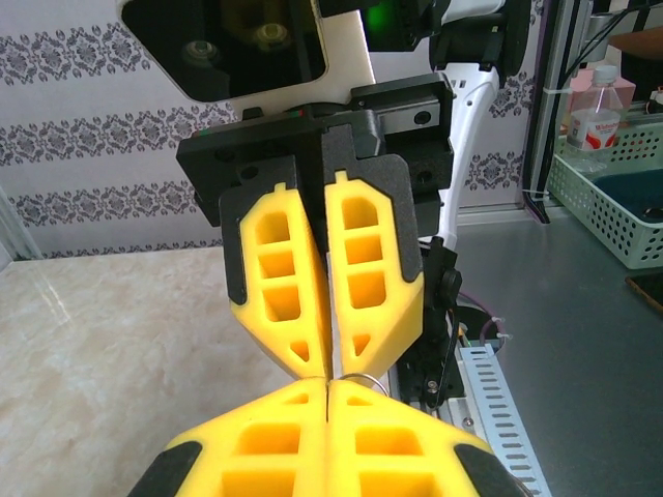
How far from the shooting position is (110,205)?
799 millimetres

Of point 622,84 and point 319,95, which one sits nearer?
point 319,95

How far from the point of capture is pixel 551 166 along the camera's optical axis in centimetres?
70.8

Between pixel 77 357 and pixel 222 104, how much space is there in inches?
17.54

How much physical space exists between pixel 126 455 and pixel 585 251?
2.230ft

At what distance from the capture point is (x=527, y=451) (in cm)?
38.8

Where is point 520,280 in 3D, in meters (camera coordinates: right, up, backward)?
(0.284, -0.041, -0.588)

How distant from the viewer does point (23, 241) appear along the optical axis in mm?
840

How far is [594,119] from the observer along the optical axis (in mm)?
646

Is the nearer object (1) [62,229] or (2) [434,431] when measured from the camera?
(2) [434,431]

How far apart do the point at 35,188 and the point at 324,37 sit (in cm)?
87.3

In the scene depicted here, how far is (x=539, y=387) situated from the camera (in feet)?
1.452

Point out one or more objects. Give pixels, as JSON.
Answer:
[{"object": "keyring", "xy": [363, 381]}]

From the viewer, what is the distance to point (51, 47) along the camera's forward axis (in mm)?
637

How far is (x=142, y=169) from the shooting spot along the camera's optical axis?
0.752 metres

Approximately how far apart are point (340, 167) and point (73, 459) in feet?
1.583

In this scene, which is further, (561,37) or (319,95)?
(561,37)

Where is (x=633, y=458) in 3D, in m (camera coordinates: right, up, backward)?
(0.285, -0.191, -0.373)
